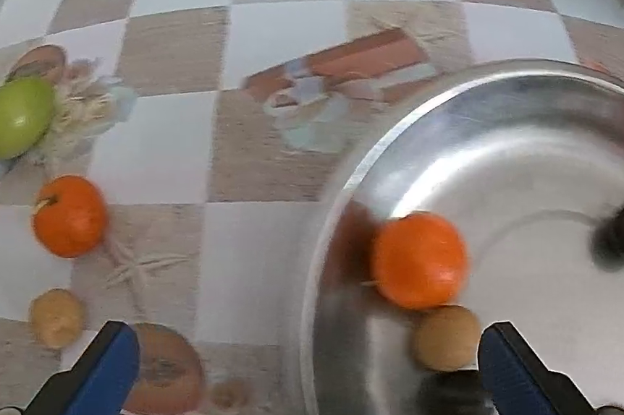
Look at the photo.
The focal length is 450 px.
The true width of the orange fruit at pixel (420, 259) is 36 millimetres.
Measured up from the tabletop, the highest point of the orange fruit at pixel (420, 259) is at 29 millimetres.
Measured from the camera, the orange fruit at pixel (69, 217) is 172 millimetres away.
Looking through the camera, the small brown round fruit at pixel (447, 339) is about 149 millimetres away.
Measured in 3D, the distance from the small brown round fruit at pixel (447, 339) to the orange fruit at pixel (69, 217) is 160 millimetres.
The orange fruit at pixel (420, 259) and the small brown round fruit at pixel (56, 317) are 149 millimetres apart.
